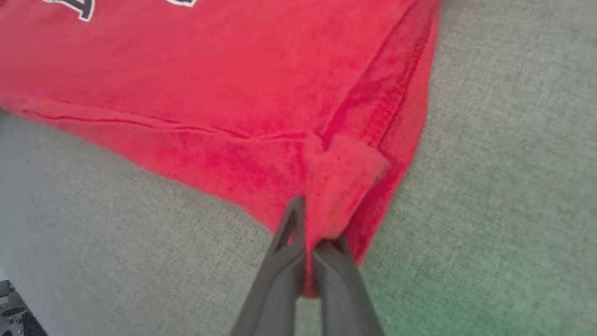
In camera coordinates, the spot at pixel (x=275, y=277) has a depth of 0.070 meters.
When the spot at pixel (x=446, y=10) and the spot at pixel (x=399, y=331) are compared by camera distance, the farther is the spot at pixel (x=446, y=10).
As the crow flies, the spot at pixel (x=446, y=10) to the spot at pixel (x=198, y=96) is 0.116 meters.
